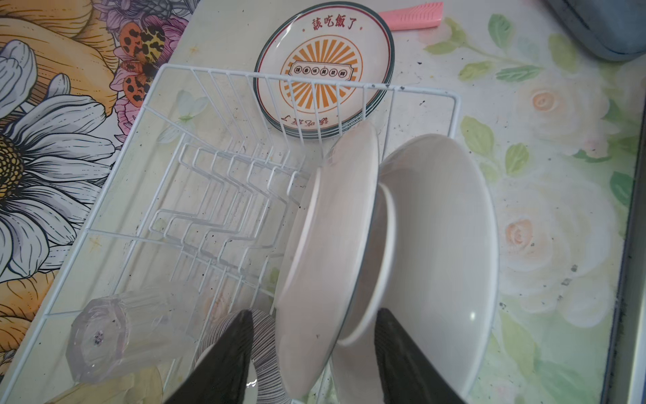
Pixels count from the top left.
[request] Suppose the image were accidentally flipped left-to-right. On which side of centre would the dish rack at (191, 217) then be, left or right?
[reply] right
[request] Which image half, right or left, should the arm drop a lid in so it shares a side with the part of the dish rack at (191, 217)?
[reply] left
